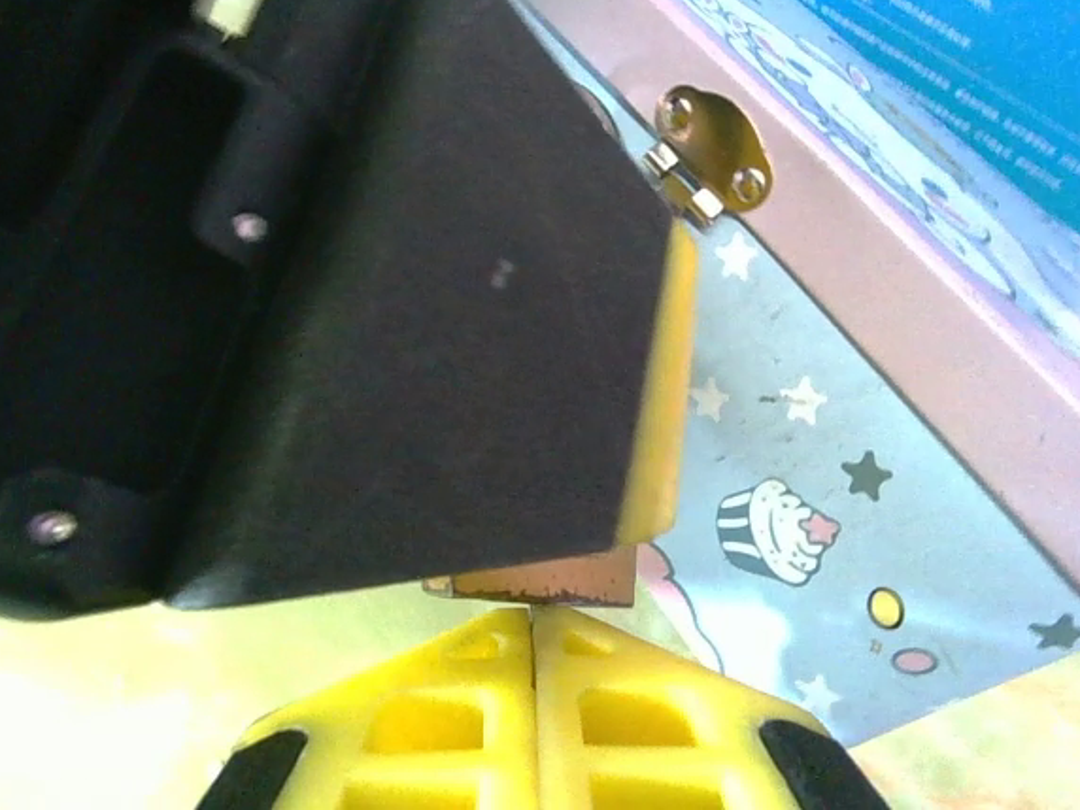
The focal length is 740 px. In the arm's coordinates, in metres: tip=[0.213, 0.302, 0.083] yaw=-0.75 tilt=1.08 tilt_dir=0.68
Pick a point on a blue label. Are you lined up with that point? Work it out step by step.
Blue label: at (967, 17)
Where the gripper would land if lowered vertically: (532, 646)
Gap right in the image ≈ 0.135 m
Gap up in the image ≈ 0.185 m
Image right, in the arm's axes = (cos(yaw), sin(yaw)) = (cos(-0.75), sin(-0.75)) = (0.732, -0.682)
Image up, in the arm's axes = (-sin(yaw), cos(yaw)) = (0.682, 0.732)
Move = gap right * image right + gap up * image up = 0.135 * (0.732, -0.682) + 0.185 * (0.682, 0.732) = (0.225, 0.043) m
Goal = tip + move = (0.213, 0.302) + (0.225, 0.043) = (0.438, 0.345) m
Distance to move = sqrt(0.225^2 + 0.043^2) = 0.229 m
Lined up (within 0.02 m)? 0.229 >= 0.02, so no
